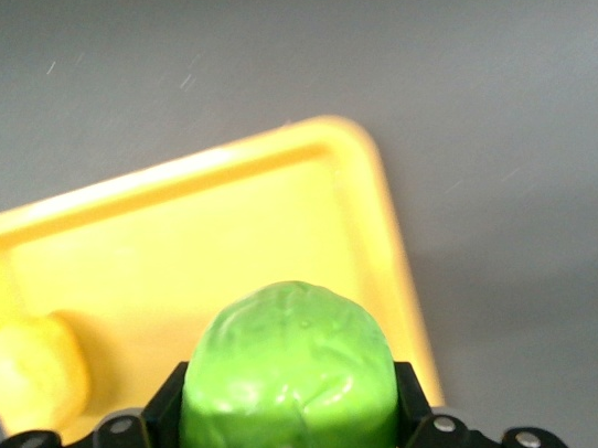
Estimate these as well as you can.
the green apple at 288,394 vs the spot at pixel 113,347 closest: the green apple at 288,394
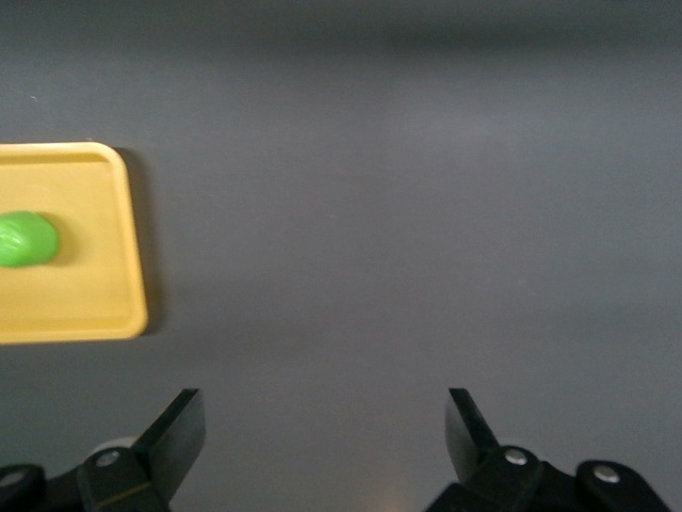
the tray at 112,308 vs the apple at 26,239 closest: the apple
